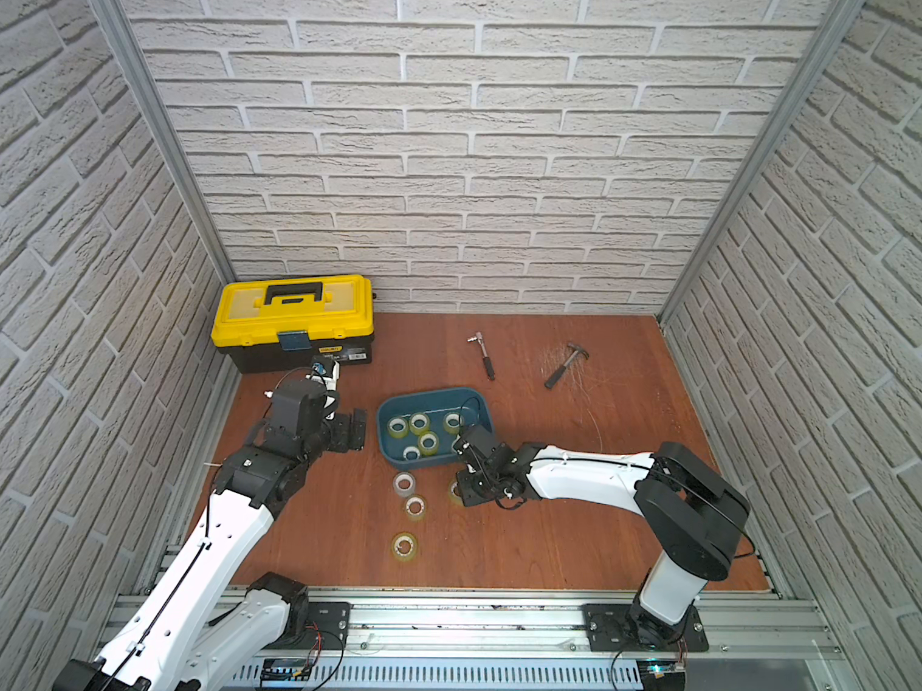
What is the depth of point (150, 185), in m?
0.854
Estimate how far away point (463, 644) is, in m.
0.750
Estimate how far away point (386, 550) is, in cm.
84.0
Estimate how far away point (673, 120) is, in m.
0.867
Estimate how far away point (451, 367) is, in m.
1.120
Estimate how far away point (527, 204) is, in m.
1.017
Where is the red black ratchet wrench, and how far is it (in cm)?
(490, 372), 110.0 cm
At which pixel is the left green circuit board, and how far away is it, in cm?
(287, 668), 74.0 cm
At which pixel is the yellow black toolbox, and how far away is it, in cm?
(261, 324), 99.0 cm
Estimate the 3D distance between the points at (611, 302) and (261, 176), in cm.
95.1
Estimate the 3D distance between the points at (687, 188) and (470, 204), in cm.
48.2
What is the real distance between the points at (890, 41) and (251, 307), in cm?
120.3
